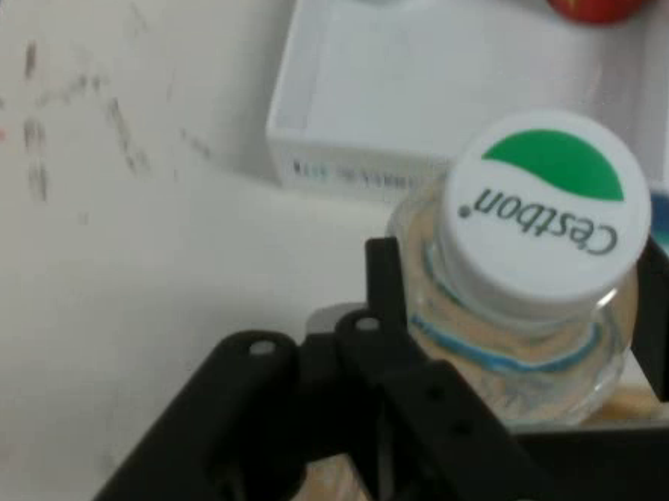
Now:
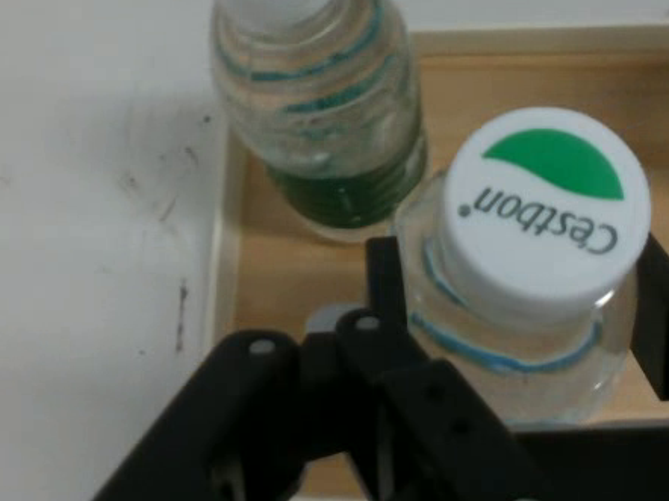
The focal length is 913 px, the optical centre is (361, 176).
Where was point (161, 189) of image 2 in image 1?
hidden
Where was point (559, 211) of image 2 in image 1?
moved
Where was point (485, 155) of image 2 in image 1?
moved
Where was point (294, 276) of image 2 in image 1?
out of view
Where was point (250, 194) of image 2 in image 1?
hidden
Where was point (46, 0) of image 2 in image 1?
[52, 292]
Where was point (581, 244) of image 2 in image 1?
moved
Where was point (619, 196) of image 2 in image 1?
moved
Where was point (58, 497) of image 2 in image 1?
out of view
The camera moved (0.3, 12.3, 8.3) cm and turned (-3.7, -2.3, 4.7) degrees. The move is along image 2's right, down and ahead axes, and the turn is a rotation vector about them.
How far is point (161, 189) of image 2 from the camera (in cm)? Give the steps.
In image 1: hidden, so can't triangulate
Estimated depth ≈ 39.0 cm
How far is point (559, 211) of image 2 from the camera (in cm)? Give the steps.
In image 1: it moved, so can't triangulate
Estimated depth ≈ 15.6 cm
